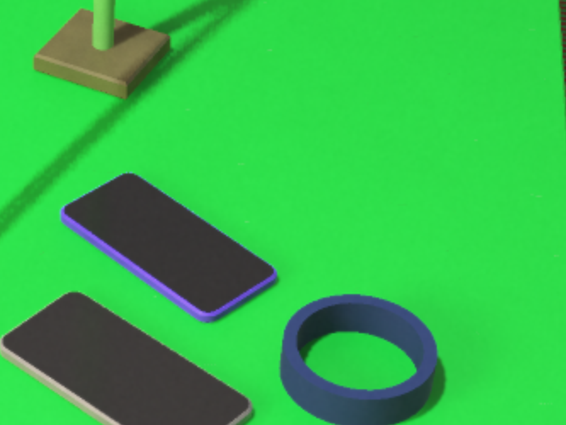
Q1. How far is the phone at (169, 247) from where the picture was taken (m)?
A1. Approximately 1.29 m.

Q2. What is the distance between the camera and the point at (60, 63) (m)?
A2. Approximately 1.43 m.

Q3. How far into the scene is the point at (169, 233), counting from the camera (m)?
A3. Approximately 1.30 m.

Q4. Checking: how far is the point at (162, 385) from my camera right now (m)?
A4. Approximately 1.19 m.

